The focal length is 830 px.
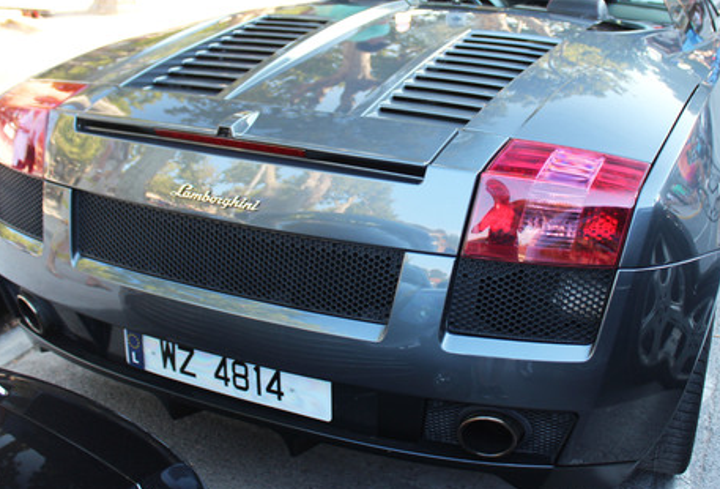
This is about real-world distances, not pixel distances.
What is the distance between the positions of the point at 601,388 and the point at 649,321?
18 centimetres

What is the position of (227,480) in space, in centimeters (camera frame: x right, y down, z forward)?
(-37, 67, 242)

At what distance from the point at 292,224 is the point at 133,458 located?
0.60m

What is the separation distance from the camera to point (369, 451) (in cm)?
195

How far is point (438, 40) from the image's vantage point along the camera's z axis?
101 inches

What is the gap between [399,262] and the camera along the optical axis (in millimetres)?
1776

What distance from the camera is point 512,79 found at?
222 cm

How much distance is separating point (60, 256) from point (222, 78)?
65 centimetres

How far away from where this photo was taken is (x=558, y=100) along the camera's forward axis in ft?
6.82

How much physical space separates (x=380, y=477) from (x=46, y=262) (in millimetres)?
1092

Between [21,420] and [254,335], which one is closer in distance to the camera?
[21,420]

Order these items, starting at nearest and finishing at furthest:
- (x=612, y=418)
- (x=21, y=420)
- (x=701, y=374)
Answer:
(x=21, y=420) → (x=612, y=418) → (x=701, y=374)

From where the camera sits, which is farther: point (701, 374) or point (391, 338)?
point (701, 374)

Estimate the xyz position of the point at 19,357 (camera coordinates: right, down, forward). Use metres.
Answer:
(-1.21, 0.40, 3.07)

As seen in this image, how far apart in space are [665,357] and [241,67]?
1.40 m

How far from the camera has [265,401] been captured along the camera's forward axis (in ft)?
6.50

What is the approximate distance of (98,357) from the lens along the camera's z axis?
87.4 inches

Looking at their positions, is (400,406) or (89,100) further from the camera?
(89,100)

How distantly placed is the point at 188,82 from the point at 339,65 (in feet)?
1.38

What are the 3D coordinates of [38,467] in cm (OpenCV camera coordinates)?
(-52, 36, 140)

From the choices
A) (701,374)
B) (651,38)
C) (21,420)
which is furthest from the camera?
(651,38)

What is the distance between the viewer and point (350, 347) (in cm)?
181

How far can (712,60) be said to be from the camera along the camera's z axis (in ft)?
8.88
